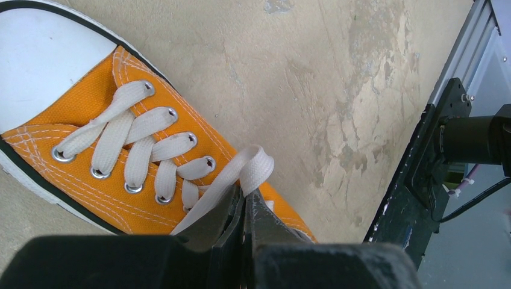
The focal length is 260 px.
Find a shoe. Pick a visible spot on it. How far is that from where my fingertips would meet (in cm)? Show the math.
Where the fingertips would meet: at (245, 191), depth ≈ 14.8 cm
Shoe: at (111, 147), depth ≈ 12.1 cm
Ahead = object depth − fingertip depth = 12.1 − 14.8 = -2.7 cm
Right of the fingertips ≈ -6.2 cm
Down from the fingertips ≈ -2.5 cm
Distance = √(ahead² + right² + down²) = √((-2.7)² + (-6.2)² + (-2.5)²) = 7.2 cm
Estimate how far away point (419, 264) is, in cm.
34.9
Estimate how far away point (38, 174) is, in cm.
11.9
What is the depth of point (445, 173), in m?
0.370
